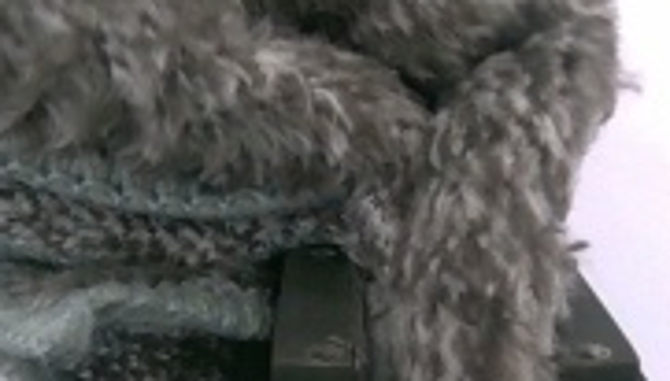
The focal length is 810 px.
1. Camera-to-point column 20, row 338 range?
~0.099 m
2. Camera-to-point column 586, row 379 range?
~0.074 m
3. Camera-to-point column 57, row 375 range?
~0.108 m
4. Camera-to-point column 420, row 360 range?
~0.076 m
5. Camera-to-point column 464, row 190 range?
~0.083 m
6. Camera-to-point column 264, row 168 range?
~0.094 m
7. Depth of point column 157, row 227 from the viewer?
~0.099 m
